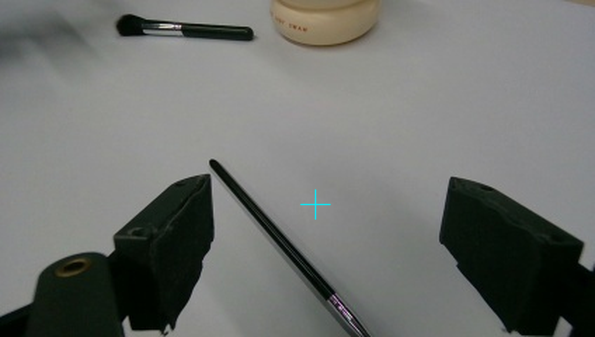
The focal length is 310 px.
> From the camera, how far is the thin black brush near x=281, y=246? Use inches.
6.3 inches
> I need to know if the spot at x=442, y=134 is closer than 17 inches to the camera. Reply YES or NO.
YES
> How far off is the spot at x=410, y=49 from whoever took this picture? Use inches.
10.3 inches
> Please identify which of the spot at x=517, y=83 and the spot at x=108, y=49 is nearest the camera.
the spot at x=517, y=83
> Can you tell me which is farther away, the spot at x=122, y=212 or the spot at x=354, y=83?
the spot at x=354, y=83
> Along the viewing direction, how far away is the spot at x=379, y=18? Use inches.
11.7 inches
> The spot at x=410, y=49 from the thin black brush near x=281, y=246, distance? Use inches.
8.0 inches
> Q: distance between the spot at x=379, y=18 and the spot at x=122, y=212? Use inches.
11.0 inches
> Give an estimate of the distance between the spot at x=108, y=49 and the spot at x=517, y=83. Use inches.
14.6 inches
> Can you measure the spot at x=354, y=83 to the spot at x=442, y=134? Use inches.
3.1 inches
